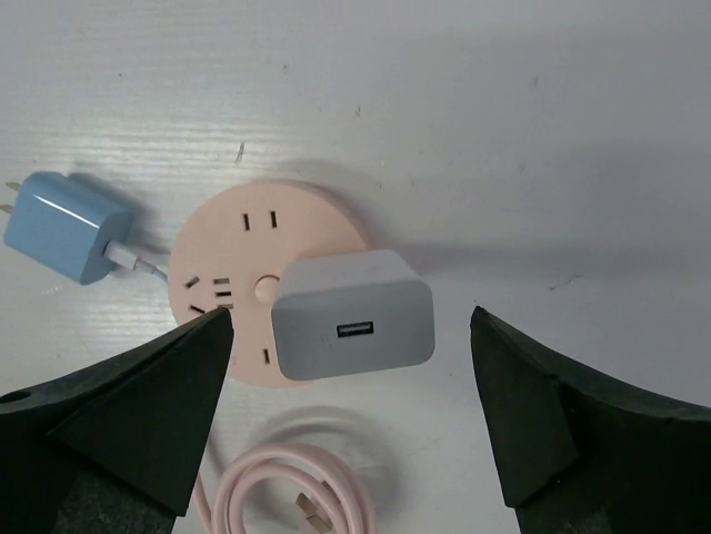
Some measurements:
(1) Is it wrong to say the light-blue plug isn't to the left of the round pink socket?
Solution: yes
(2) Left or right: which direction should I push the round pink socket to close its gap with the photo's centre line?
Solution: right
(3) Is the light-blue plug most distant from the right or left edge of the photo?
Solution: right
